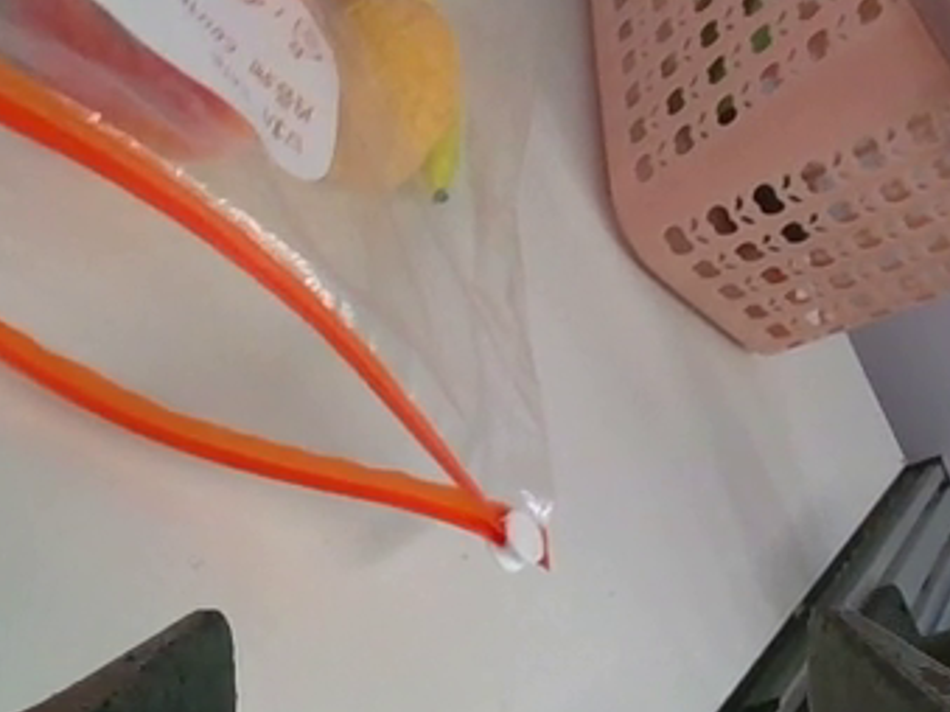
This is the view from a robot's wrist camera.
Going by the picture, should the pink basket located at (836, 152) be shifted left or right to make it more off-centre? right
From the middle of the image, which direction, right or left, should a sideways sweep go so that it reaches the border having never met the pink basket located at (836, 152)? left
